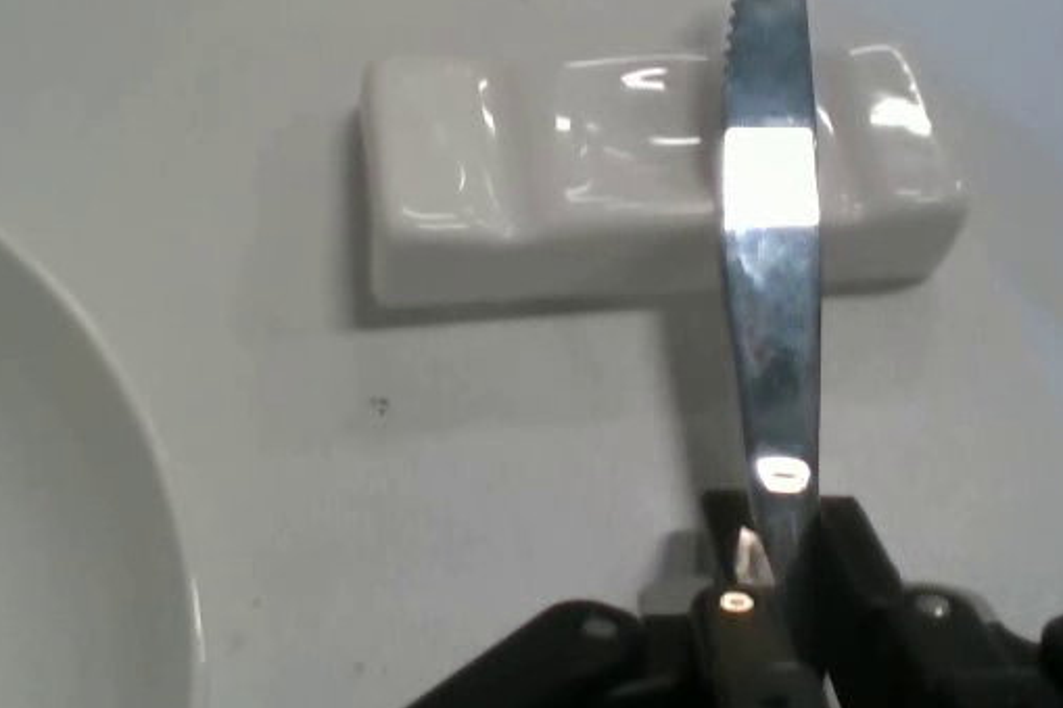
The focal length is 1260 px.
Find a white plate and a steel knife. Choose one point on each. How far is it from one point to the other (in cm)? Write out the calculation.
White plate: pixel (11, 550), depth ≈ 17.9 cm
Steel knife: pixel (769, 260), depth ≈ 19.0 cm
Gap across the image ≈ 11.6 cm
Depth gap = 19.0 - 17.9 = 1.1 cm
Total distance = √(gap across the image² + depth gap²) = √(11.6² + 1.1²) = 11.7 cm
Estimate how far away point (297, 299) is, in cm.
20.6
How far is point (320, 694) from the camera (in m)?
0.18
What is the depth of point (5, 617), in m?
0.18
